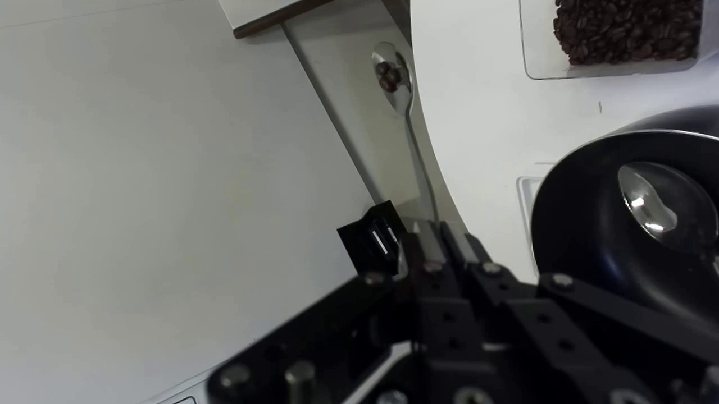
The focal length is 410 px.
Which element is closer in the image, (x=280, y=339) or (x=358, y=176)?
(x=280, y=339)

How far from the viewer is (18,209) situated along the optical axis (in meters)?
1.08

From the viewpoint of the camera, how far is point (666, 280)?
41.9 centimetres

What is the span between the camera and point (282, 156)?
1.43 m

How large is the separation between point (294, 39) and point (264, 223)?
792mm

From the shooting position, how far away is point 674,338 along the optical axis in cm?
9.7

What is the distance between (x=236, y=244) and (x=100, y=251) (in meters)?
0.36

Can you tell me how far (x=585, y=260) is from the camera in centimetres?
45.1

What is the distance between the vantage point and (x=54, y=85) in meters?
1.23

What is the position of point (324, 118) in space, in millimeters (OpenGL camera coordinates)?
(-130, 319, -1558)

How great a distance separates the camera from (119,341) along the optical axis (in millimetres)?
1060

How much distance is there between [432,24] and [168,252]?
0.96m

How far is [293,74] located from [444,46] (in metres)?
1.09

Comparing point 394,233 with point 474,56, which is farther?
point 394,233

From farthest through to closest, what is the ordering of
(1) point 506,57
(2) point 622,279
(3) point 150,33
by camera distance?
(3) point 150,33, (1) point 506,57, (2) point 622,279

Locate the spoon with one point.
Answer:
(401,101)

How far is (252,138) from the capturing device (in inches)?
55.84

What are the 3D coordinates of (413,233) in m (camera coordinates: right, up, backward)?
(0.022, -0.013, -0.167)
